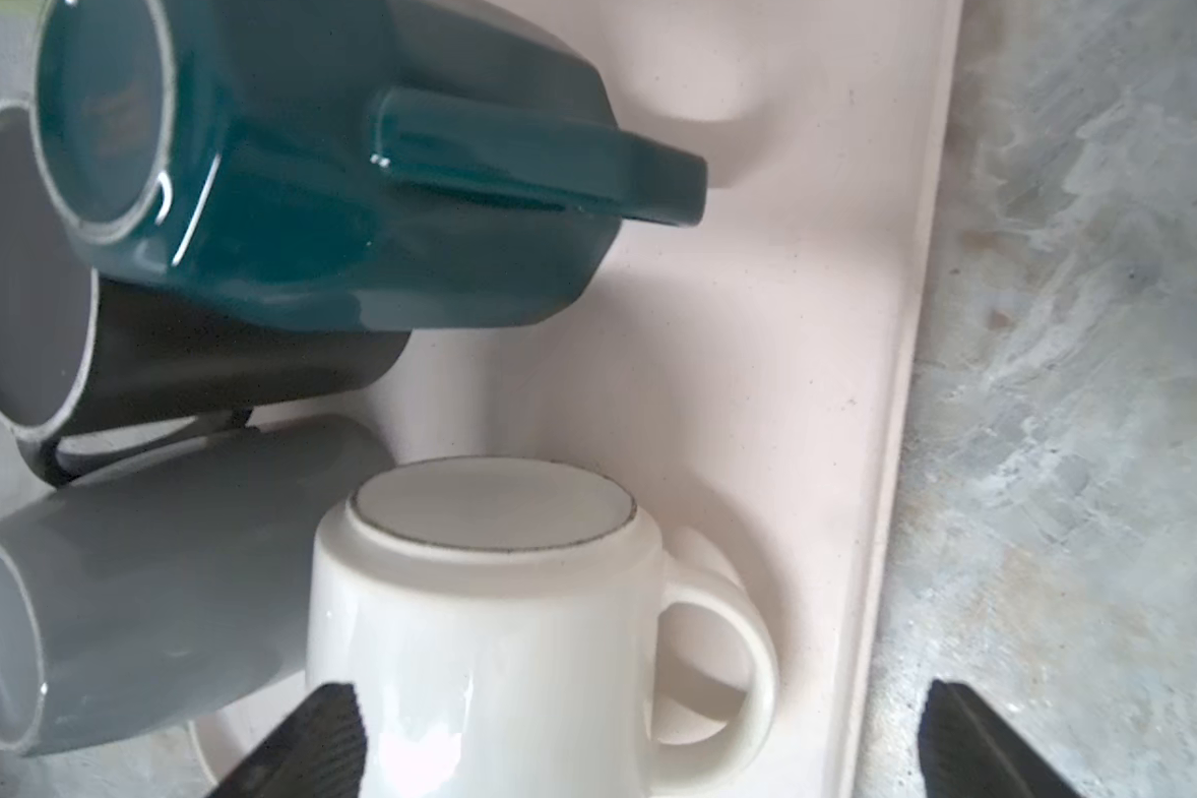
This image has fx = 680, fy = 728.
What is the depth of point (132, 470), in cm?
20.5
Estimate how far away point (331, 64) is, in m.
0.120
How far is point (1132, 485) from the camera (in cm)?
15.1
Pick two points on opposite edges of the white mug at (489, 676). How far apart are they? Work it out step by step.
Actual size ≈ 11.4 cm
Edge pixels: (307, 676), (777, 676)
Size in the image = 777 - 307 = 470 px
